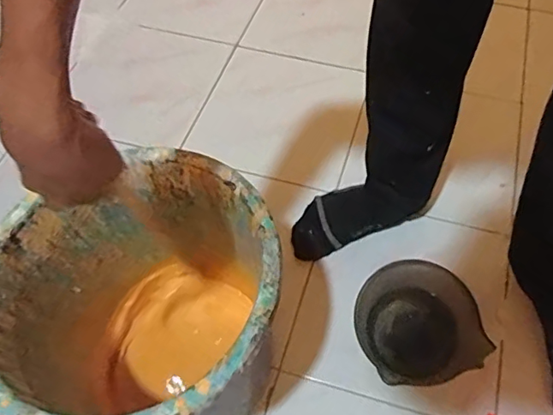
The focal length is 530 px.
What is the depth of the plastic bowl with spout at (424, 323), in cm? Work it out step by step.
Opposite edges: (358, 344), (495, 344)
Physical size ≈ 19.6 cm
Apparent size = 495 − 358 = 137 px
Distance from the camera = focal length × physical size / apparent size = 530 × 19.6 / 137 = 75.8 cm
